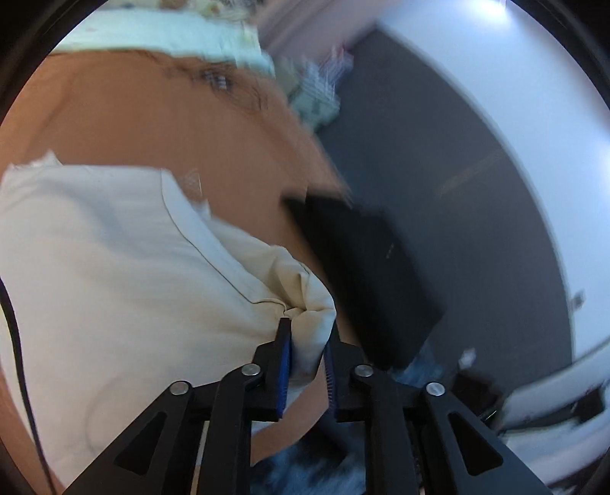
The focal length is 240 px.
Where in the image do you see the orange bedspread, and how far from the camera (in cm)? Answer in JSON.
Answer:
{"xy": [152, 126], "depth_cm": 29.8}

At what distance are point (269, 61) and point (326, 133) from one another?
795mm

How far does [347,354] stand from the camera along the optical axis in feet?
0.301

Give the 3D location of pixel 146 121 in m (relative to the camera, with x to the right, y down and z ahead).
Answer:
(-0.287, -0.253, 0.292)

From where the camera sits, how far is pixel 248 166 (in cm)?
41.5

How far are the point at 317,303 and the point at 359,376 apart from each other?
0.048 m

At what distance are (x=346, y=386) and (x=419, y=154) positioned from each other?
4.487 ft

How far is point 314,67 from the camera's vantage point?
1.047 m

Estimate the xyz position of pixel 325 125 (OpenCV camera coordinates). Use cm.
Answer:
(13.1, -96.0, 144.5)

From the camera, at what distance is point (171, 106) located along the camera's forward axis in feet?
1.130

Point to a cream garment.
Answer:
(114, 266)

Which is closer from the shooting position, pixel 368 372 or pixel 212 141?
pixel 368 372

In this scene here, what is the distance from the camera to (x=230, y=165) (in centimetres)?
38.6

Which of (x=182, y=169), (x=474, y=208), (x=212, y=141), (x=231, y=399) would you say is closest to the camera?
(x=231, y=399)

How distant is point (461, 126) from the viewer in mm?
905

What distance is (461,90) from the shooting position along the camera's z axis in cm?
82.3

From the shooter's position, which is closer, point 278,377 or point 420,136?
point 278,377

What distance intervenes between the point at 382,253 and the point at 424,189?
970 millimetres

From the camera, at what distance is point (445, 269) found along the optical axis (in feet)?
3.783
